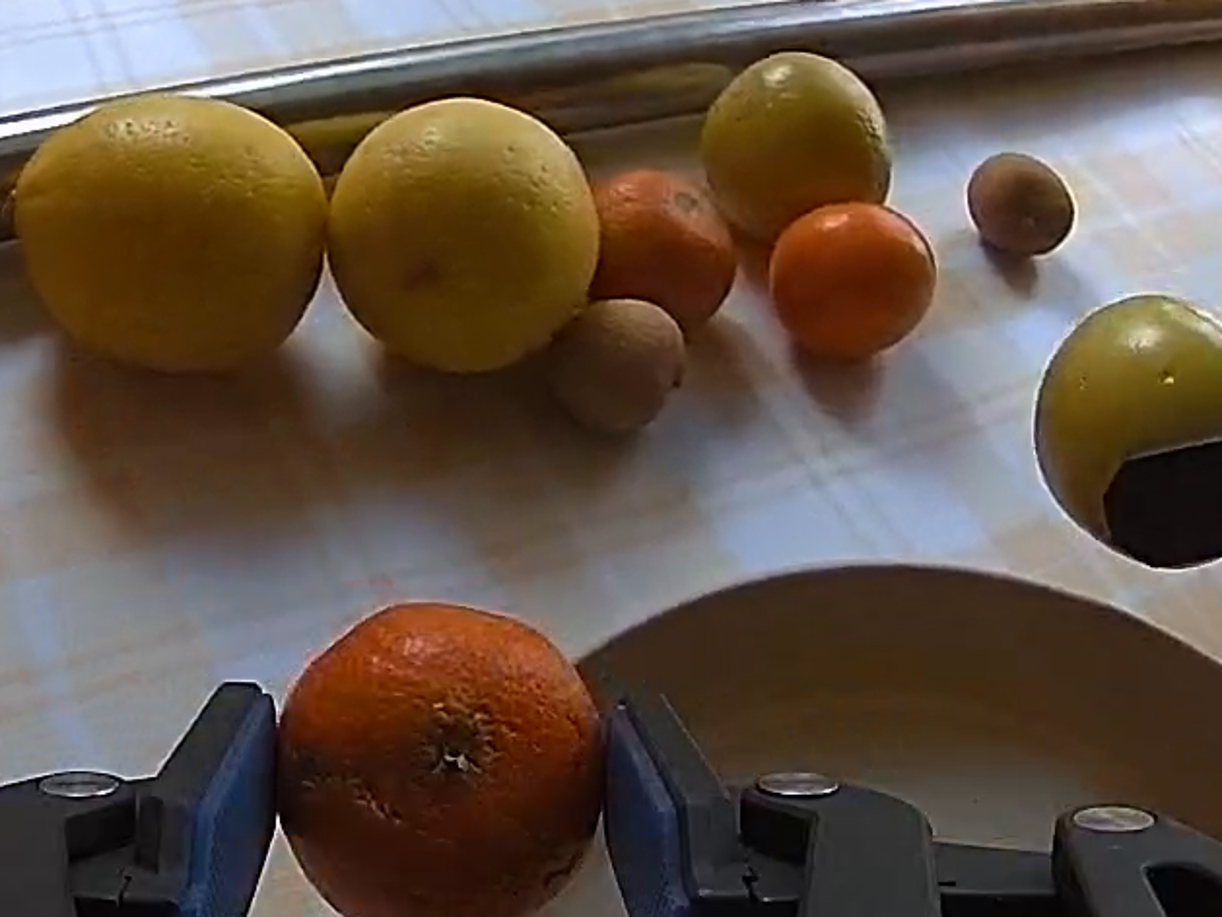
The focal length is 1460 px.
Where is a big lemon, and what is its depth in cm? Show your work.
Location: (171, 226)
Edge pixels: (15, 217), (322, 248)
Size in the image = √((322 − 15)² + (248 − 217)²) = 309 px
Actual size ≈ 6.1 cm
Depth = focal length × actual size / size in the image = 1460 × 6.1 / 309 = 28.8 cm
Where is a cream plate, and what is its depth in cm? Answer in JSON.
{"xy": [993, 698], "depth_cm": 24.9}
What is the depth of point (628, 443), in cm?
30.2
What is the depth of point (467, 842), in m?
0.136
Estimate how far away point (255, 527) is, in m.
0.274
